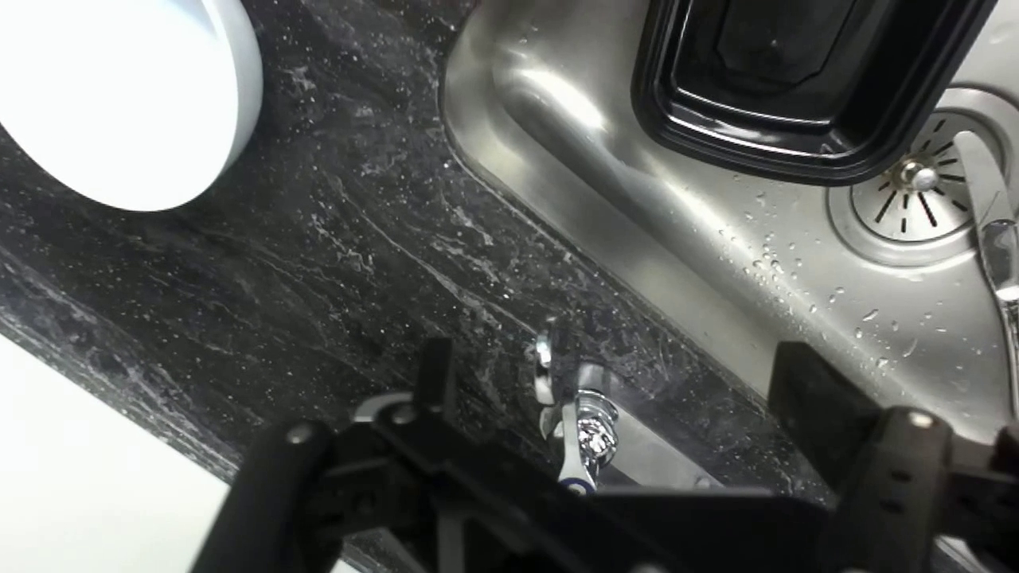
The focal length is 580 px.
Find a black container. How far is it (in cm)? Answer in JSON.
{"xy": [790, 86], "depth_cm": 34.4}
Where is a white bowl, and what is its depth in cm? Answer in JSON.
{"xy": [132, 72], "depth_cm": 21.6}
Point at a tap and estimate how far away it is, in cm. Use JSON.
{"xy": [985, 180], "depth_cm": 35.6}
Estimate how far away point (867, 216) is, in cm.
38.5
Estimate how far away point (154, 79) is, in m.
0.215
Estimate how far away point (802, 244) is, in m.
0.392
